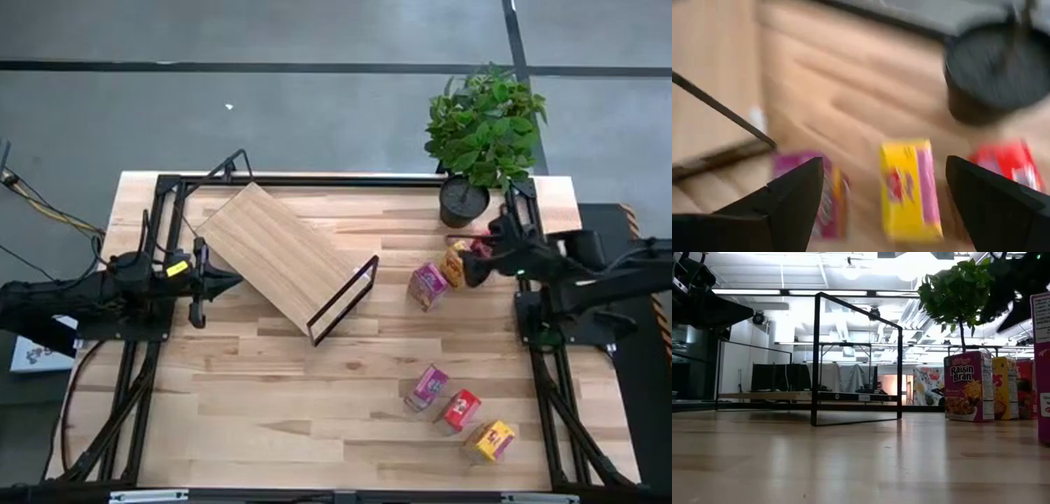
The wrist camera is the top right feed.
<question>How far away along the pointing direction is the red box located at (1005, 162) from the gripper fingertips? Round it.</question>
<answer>5 cm</answer>
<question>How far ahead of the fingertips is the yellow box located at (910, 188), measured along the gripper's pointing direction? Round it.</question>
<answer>4 cm</answer>
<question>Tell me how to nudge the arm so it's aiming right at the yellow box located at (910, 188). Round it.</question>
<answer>2 cm to the right; 4 cm down</answer>
